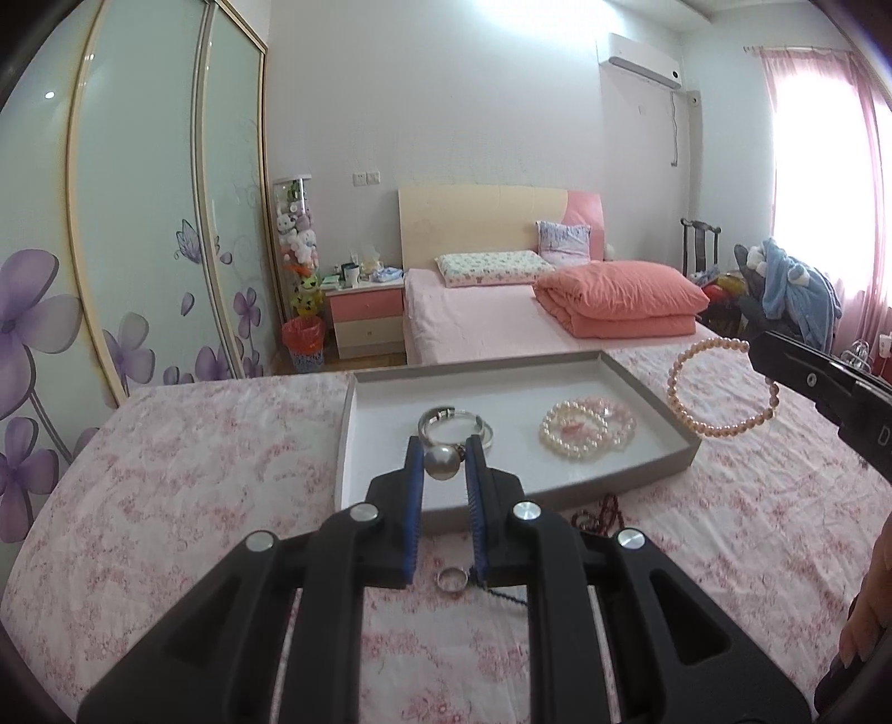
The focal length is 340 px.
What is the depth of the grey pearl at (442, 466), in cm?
12.6
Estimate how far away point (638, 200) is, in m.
2.26
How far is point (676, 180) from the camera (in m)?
2.21
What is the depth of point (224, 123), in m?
1.15
